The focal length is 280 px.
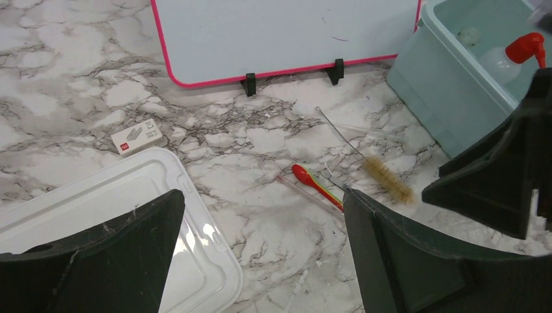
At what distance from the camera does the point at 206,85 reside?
0.40 metres

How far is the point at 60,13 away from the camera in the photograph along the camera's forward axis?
0.41 meters

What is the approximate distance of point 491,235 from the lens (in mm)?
441

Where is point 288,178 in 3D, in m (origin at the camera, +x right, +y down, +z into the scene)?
(0.014, 0.026, 0.399)

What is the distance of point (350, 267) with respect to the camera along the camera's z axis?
373 mm

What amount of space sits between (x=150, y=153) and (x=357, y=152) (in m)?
0.30

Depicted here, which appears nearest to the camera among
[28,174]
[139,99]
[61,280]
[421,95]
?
[61,280]

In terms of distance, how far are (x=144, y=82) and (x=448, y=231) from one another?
50.2 cm

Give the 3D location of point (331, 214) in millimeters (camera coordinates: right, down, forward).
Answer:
(73, 76, 393)

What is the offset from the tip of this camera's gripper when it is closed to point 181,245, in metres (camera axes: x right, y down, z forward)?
(-0.106, 0.080, 0.176)

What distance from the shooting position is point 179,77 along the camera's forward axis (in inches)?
15.08

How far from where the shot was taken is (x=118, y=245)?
3.35 inches

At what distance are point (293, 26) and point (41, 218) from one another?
399 mm

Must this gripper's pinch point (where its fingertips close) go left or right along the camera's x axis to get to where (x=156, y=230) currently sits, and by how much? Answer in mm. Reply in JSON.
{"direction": "left", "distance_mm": 42}

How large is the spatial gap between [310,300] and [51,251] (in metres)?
0.33

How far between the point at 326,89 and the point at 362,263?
0.39 m

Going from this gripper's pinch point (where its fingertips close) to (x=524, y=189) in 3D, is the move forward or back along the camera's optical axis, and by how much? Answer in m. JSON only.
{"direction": "forward", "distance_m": 0.041}

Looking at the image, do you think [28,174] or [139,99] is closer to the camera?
[28,174]

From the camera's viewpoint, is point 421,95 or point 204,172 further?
point 421,95

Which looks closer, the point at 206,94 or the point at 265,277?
the point at 265,277

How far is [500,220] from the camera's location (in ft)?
0.70

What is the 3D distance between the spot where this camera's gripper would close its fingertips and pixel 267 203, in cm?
23.3

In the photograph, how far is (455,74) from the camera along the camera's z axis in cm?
38.3

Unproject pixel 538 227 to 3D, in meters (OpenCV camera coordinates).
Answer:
(0.435, 0.112, 0.466)

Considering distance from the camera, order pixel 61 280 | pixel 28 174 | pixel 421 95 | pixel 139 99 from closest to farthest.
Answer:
1. pixel 61 280
2. pixel 28 174
3. pixel 139 99
4. pixel 421 95

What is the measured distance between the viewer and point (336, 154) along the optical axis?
431mm

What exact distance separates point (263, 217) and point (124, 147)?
19.7 centimetres
